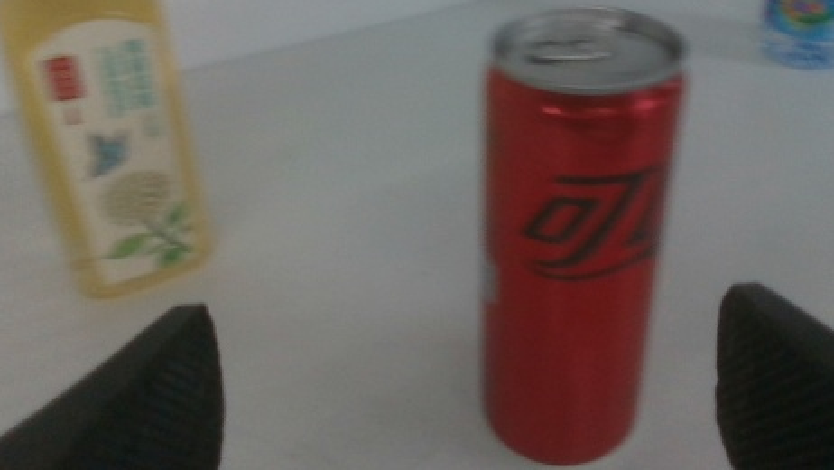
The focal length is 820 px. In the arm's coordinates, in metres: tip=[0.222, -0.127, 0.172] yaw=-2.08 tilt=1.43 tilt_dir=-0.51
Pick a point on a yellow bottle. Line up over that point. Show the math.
Yellow bottle: pixel (80, 24)
Going straight down, the gripper lands: below the picture
Error right in the picture ≈ -0.139 m
Error up in the picture ≈ 0.200 m
Picture right, in the arm's axes = (cos(yaw), sin(yaw)) = (cos(-2.08), sin(-2.08)) = (-0.487, -0.873)
Picture up, in the arm's axes = (-sin(yaw), cos(yaw)) = (0.873, -0.487)
Move = error right × picture right + error up × picture up = -0.139 × (-0.487, -0.873) + 0.200 × (0.873, -0.487) = (0.242, 0.024) m
New position = tip + move = (0.222, -0.127) + (0.242, 0.024) = (0.464, -0.103) m
Length of the move = √(0.242² + 0.024²) = 0.243 m
Lined up already (within 0.02 m)? 0.243 ≥ 0.02, so no
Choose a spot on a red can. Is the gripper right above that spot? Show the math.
Red can: pixel (585, 78)
Going straight down, the gripper lands: below the picture
Error right in the picture ≈ 0.032 m
Error up in the picture ≈ 0.104 m
Picture right, in the arm's axes = (cos(yaw), sin(yaw)) = (cos(-2.08), sin(-2.08)) = (-0.487, -0.873)
Picture up, in the arm's axes = (-sin(yaw), cos(yaw)) = (0.873, -0.487)
Move = error right × picture right + error up × picture up = 0.032 × (-0.487, -0.873) + 0.104 × (0.873, -0.487) = (0.075, -0.079) m
New position = tip + move = (0.222, -0.127) + (0.075, -0.079) = (0.297, -0.206) m
Length of the move = √(0.075² + (-0.079)²) = 0.109 m
Lined up (within 0.02 m)? 0.109 ≥ 0.02, so no
